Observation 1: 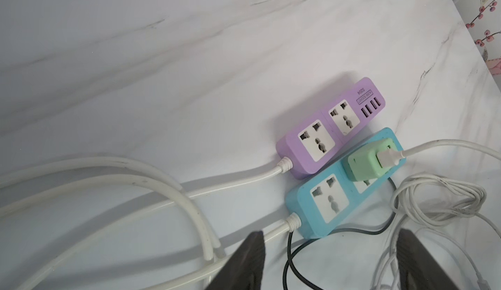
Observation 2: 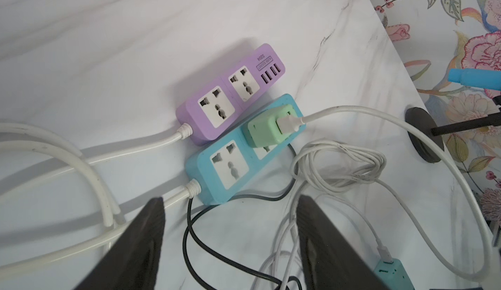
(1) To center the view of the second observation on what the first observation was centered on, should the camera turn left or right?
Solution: left
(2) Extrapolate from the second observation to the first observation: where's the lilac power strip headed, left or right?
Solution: right
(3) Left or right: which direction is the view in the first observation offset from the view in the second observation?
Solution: left
